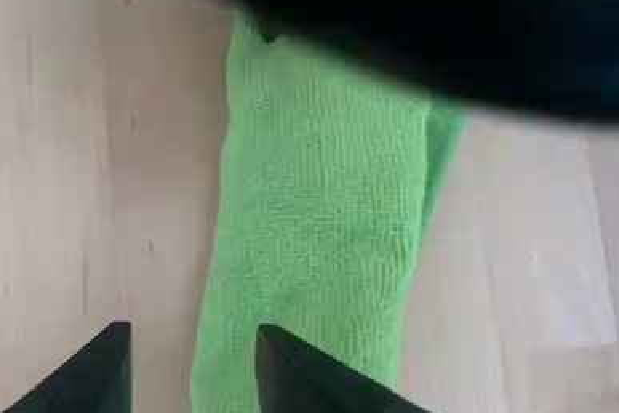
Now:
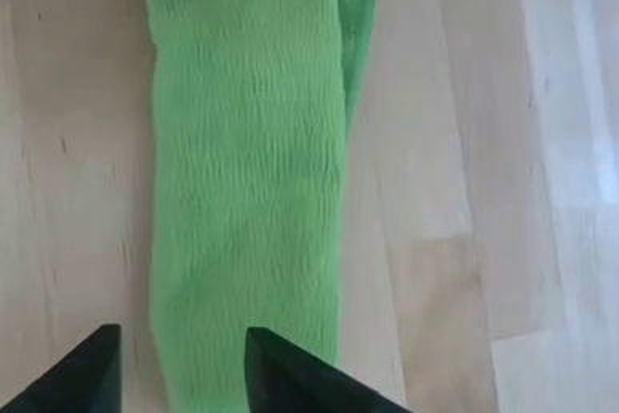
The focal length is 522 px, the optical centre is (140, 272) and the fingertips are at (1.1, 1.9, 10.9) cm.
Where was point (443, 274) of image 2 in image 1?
[577, 391]
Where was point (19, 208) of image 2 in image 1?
[102, 301]
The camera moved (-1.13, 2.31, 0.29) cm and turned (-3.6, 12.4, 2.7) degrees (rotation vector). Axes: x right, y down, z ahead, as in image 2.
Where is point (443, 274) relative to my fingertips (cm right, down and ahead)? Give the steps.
In image 1: (577, 391)
Lens distortion: small
Corrected for the turn = (577, 391) rotated by (3.6, -12.4, -2.7) degrees = (412, 328)
Parallax in y = 328 - 274 = 54 px
Pixels from centre = 328 - 272 = 56 px
Depth = (focal length × move down - pixels from centre × move ahead) / parallax = (522 × 2.31 - 56 × 0.29) / 54 = (1205.82 - 16.24) / 54 = 1189.58 / 54 = 22.0 cm
Right of the camera = (x - centre x) × depth / focal length = (443 - 140) × 22.0 / 522 = 12.8 cm
Down from the camera = (y - centre y) × depth / focal length = (274 - 272) × 22.0 / 522 = 0.1 cm
From the fingertips = (right, down, depth) - fingertips = (12.8, 0.1, 22.0) - (1.1, 1.9, 10.9) = (11.7, -1.8, 11.1) cm
Would closing now pinch that exact spot? no
